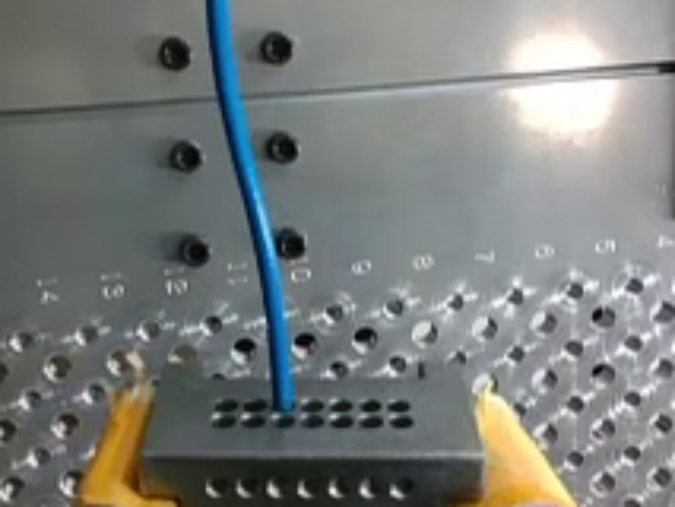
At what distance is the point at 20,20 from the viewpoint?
28.0 centimetres

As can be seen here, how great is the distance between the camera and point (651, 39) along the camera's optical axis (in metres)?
0.305

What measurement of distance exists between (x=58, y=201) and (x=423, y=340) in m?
0.126

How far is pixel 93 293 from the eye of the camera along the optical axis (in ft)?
0.981

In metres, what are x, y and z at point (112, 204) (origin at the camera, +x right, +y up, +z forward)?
(-0.070, 0.015, 0.294)

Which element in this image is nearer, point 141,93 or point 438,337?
point 141,93

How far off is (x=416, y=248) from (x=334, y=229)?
0.091 ft

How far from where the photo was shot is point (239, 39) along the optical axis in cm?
28.9

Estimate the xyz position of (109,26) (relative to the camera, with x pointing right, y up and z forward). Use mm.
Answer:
(-68, 67, 284)

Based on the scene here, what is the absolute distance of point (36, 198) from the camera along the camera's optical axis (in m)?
0.291

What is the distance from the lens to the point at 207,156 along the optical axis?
0.968 ft

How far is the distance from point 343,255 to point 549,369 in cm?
8.1

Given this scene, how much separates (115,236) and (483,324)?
0.124 metres

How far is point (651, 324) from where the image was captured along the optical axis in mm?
325

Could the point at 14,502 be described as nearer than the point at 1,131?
No

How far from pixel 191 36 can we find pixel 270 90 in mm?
28

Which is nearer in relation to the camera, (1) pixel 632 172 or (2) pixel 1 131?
(2) pixel 1 131

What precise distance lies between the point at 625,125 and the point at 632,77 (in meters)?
0.015

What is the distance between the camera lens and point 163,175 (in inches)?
11.59

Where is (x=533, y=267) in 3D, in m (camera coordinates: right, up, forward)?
(0.064, -0.005, 0.316)

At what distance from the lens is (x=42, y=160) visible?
0.289m
